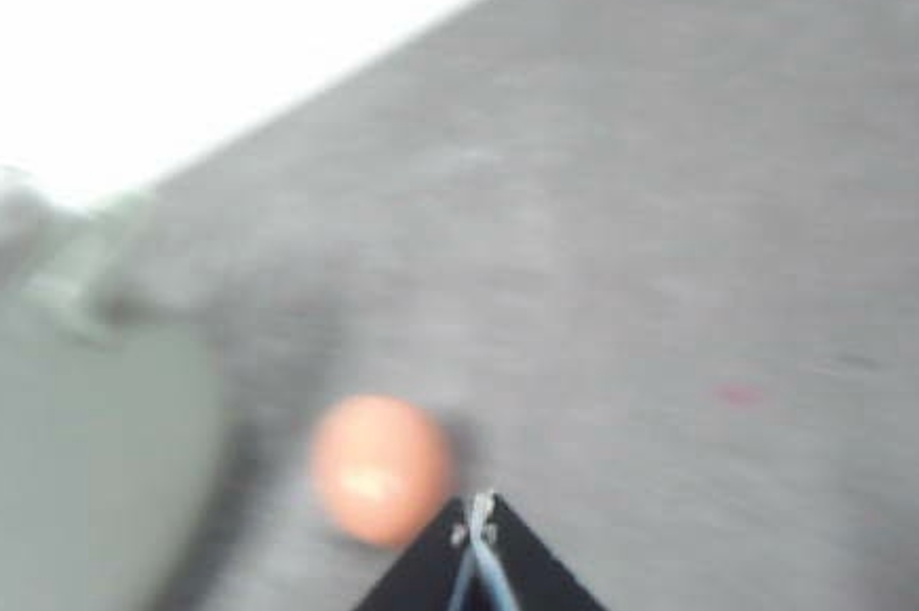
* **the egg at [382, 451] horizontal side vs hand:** left
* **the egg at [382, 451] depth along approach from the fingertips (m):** 0.167
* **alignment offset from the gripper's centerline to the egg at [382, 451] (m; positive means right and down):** (-0.031, 0.078)
